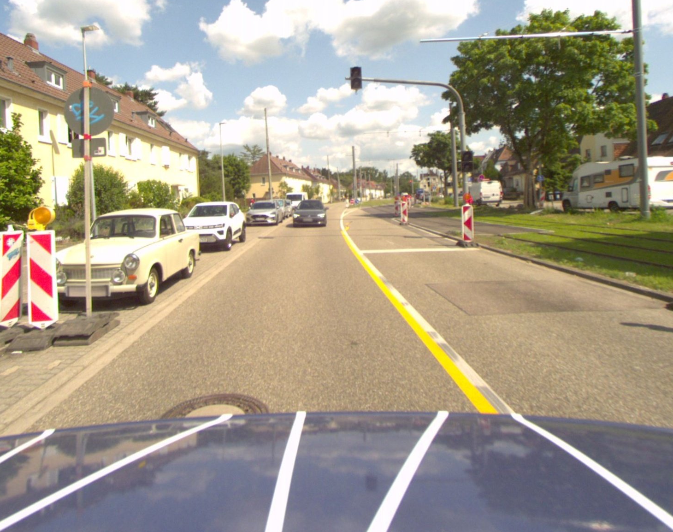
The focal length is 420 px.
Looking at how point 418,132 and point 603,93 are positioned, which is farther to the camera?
point 418,132

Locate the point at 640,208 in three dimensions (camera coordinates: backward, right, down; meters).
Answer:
(-20.15, 13.63, -2.76)

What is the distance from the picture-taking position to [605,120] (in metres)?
23.7

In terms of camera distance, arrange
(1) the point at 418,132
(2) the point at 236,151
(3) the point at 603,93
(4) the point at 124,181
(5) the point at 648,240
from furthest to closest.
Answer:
(2) the point at 236,151 → (1) the point at 418,132 → (3) the point at 603,93 → (4) the point at 124,181 → (5) the point at 648,240

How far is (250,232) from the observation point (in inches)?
794

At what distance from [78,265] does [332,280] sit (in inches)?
183

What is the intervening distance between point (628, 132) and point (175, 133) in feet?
109

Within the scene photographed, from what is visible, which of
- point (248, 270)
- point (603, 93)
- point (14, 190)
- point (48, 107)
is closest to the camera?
point (248, 270)

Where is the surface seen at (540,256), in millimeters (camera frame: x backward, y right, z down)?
(-11092, 5032, -325)

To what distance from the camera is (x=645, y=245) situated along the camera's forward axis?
12880 mm

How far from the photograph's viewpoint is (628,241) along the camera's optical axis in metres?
13.9

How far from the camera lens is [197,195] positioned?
36.8 metres

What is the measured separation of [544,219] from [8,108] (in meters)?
25.7

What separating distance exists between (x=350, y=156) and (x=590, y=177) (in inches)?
1922

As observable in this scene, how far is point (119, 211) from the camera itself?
18521mm

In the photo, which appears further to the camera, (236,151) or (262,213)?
(236,151)

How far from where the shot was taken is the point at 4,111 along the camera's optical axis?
14361 mm

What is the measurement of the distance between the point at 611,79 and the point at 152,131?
98.9ft

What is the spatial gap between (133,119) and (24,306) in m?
26.0

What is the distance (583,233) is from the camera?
16.9 meters

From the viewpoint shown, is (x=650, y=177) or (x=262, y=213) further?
(x=262, y=213)

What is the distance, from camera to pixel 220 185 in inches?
1733

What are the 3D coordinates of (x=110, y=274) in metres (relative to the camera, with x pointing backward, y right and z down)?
(-5.66, -3.17, 0.11)
